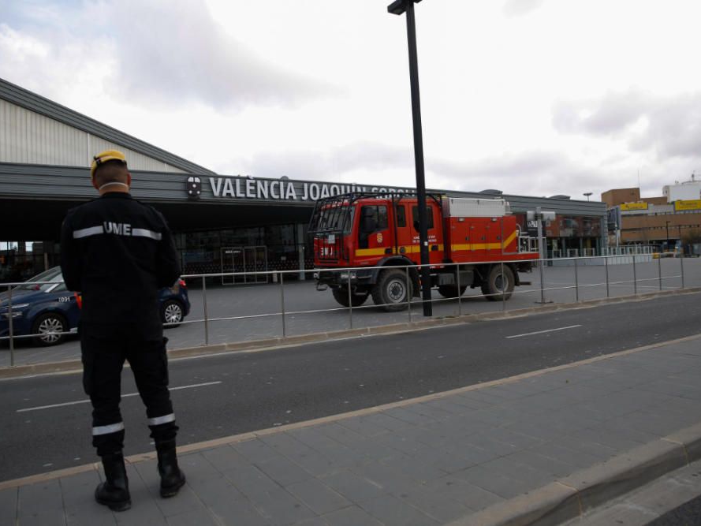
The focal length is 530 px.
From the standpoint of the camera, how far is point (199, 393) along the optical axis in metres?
6.55

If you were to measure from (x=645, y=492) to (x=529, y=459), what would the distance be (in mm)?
761

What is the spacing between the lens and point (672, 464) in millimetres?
3918

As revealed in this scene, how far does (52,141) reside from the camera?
89.6 ft

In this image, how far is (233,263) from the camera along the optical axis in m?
35.7

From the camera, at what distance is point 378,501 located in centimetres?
319

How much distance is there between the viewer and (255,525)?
2.93m

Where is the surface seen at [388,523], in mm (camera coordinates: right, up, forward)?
(208, -1433, 2941)

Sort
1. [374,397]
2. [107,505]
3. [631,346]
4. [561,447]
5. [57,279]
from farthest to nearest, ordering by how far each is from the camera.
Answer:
[57,279] > [631,346] > [374,397] > [561,447] > [107,505]

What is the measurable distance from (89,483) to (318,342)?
718 cm

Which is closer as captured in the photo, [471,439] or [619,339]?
[471,439]

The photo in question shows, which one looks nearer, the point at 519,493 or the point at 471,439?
the point at 519,493

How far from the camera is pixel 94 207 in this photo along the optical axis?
3156mm

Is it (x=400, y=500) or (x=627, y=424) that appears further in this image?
(x=627, y=424)

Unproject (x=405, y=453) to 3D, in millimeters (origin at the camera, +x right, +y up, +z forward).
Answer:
(407, -1402, 3944)

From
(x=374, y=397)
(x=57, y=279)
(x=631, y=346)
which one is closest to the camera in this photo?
(x=374, y=397)

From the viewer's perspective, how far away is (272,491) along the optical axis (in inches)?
131

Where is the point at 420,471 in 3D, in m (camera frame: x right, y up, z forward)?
(0.47, -1.41, 3.61)

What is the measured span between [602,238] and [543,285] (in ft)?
131

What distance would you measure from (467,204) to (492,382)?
1137 centimetres

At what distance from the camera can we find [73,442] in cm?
477

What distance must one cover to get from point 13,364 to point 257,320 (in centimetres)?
534

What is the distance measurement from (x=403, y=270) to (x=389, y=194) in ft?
7.32
